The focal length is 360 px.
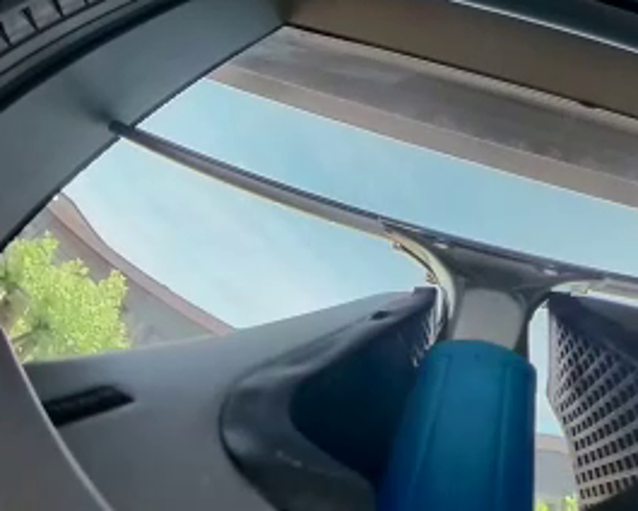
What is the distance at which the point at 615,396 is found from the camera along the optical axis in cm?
7.2

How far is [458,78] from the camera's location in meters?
0.230

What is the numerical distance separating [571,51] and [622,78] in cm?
4.0

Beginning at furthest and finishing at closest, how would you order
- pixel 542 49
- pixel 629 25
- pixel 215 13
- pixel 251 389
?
1. pixel 215 13
2. pixel 542 49
3. pixel 629 25
4. pixel 251 389

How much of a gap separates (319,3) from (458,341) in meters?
0.251

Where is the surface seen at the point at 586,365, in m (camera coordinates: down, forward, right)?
(0.034, 0.082, 0.065)

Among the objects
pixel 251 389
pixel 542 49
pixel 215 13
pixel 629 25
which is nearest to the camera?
pixel 251 389

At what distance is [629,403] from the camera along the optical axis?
0.066 meters

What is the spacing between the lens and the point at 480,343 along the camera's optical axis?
102 mm

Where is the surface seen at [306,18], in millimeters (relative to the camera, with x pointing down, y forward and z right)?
(-177, 256, -23)

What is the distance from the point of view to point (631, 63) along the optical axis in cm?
13.9

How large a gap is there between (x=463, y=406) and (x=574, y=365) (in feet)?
0.107

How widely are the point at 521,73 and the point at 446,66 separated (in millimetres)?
56

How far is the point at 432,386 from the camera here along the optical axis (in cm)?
10.0

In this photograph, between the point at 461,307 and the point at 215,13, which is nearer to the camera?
the point at 461,307

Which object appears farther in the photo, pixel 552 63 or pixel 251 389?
pixel 552 63

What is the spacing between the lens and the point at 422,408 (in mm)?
98

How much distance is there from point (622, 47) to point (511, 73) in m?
0.101

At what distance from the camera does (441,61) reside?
222 mm

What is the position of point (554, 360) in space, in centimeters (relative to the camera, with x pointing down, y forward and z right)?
(3.6, 9.7, 6.5)

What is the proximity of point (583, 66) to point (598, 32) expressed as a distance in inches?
2.64

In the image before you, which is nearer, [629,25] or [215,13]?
[629,25]

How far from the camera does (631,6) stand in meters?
0.102
